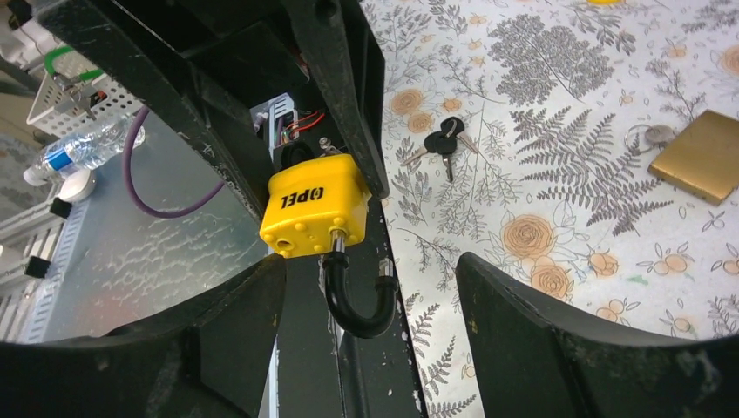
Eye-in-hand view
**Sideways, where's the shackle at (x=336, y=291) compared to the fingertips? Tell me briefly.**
Close to 13 mm left.

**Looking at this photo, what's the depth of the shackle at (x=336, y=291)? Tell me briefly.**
Around 147 mm.

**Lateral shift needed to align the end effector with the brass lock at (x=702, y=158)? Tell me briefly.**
From here, 239 mm right.

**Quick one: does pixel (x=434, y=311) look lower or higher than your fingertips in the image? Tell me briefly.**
Pixel (x=434, y=311) is lower in the image.

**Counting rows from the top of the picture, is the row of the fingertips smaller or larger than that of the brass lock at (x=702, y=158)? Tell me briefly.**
The row number is larger for the fingertips.

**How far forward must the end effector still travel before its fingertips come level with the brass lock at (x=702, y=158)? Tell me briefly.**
122 mm from the fingertips.

